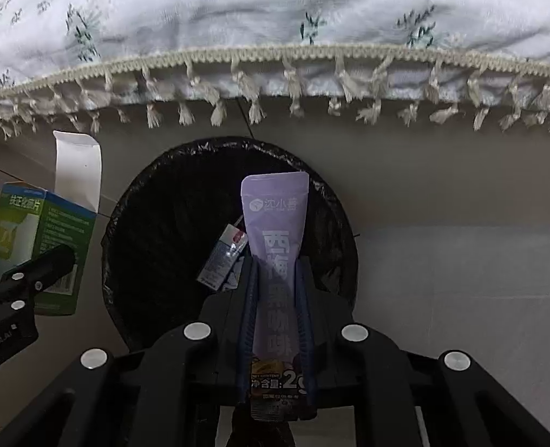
Operator: Along the viewing direction, how far away is the point at (312, 435)?
Robot: Roughly 35.3 inches
Operator: nearer the camera? the point at (250, 156) or the point at (270, 56)
Robot: The point at (270, 56)
Operator: From the camera, how far is the point at (393, 256)?
Robot: Roughly 35.8 inches
Operator: Find which of the point at (269, 404) and the point at (391, 317) lies farther from the camera.
Robot: The point at (391, 317)
Operator: Quick one: depth of the point at (384, 284)?
Robot: Roughly 35.5 inches
